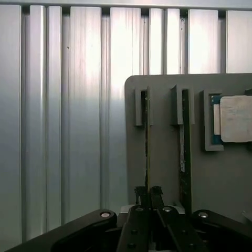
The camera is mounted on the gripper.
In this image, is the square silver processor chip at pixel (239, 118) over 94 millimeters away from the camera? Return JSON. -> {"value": true}
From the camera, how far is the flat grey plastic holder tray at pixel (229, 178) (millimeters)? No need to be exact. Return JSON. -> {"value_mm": 200}
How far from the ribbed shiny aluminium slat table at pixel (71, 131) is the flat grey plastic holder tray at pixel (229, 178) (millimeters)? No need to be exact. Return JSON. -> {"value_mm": 164}
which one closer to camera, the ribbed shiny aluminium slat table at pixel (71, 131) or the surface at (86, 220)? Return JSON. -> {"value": "surface at (86, 220)"}
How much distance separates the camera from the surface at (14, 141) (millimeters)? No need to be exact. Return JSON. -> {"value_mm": 209}
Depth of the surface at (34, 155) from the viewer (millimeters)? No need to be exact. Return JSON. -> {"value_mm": 209}
